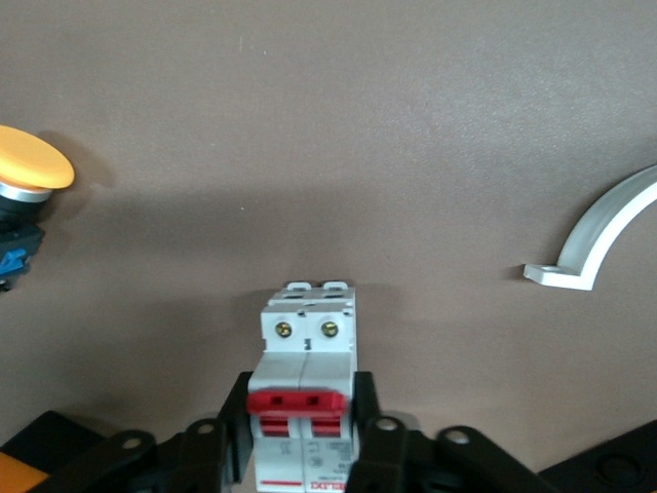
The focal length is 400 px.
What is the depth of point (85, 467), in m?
0.10
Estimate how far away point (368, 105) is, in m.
0.18
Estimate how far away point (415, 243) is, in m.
0.19
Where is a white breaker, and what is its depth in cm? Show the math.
Location: (302, 380)
Edge pixels: (248, 388), (352, 386)
Apparent size = sqrt((352 - 248)^2 + (388 - 386)^2) = 104 px
Actual size: about 3.6 cm
Depth = focal length * actual size / apparent size = 400 * 3.6 / 104 = 13.8 cm
